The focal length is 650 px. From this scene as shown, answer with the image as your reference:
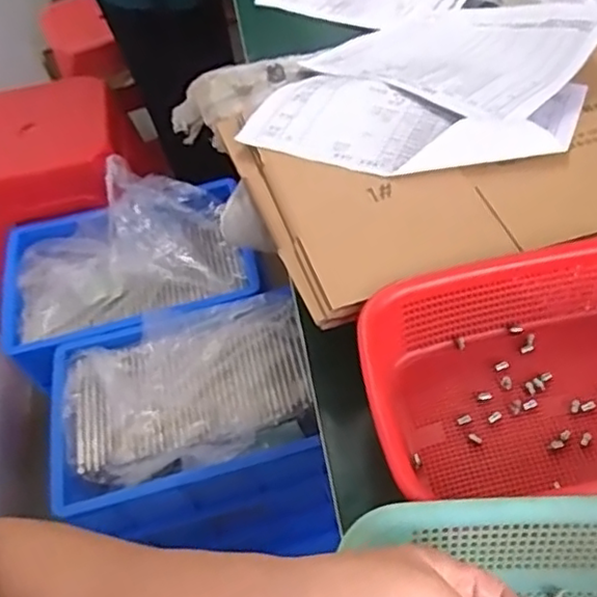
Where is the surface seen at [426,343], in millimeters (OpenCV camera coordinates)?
(108, 39, 526)

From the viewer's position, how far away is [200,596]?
11.83 inches

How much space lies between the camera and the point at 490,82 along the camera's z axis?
2.127 ft

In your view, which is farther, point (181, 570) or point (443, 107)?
point (443, 107)

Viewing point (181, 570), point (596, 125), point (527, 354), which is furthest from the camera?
point (596, 125)

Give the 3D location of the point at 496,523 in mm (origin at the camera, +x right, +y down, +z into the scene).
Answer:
(119, 135, 358)

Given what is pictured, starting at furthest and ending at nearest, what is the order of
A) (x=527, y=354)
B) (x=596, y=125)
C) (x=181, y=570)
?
(x=596, y=125)
(x=527, y=354)
(x=181, y=570)

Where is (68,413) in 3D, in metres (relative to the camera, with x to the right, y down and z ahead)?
(-0.320, 0.176, 0.992)

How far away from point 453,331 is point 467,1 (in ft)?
1.688

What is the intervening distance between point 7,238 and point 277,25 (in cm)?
66.4

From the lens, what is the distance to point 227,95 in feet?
2.531

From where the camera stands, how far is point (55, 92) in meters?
1.406

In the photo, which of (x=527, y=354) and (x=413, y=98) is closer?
(x=527, y=354)

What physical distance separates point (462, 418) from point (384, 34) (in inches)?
20.55

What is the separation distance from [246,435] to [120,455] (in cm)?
17.1

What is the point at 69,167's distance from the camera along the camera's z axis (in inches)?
50.83

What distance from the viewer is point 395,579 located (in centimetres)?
27.4

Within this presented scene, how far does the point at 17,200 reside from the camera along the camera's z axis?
133.2 cm

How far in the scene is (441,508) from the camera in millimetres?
362

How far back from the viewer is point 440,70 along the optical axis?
67.9 centimetres

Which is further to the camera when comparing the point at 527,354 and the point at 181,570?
the point at 527,354

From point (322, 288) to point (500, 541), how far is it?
0.240m

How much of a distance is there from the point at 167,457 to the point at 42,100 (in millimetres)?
798
